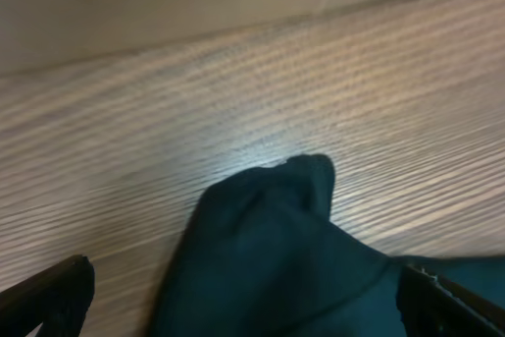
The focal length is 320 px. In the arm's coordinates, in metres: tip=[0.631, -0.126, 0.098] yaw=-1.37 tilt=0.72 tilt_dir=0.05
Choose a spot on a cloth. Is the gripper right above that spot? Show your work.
Cloth: pixel (272, 274)
Where the gripper would land: (225, 259)
Offset right in the picture ≈ 0.028 m
Offset up in the picture ≈ -0.009 m
Picture right, in the arm's axes = (cos(yaw), sin(yaw)) = (cos(-1.37), sin(-1.37)) = (0.199, -0.980)
Picture up, in the arm's axes = (-sin(yaw), cos(yaw)) = (0.980, 0.199)
Move = offset right * picture right + offset up * picture up = 0.028 * (0.199, -0.980) + (-0.009) * (0.980, 0.199) = (-0.003, -0.029) m
New position = tip + move = (0.631, -0.126) + (-0.003, -0.029) = (0.628, -0.155) m
Length of the move = sqrt((-0.003)^2 + (-0.029)^2) = 0.029 m
Lined up (within 0.02 m)? 0.029 >= 0.02, so no
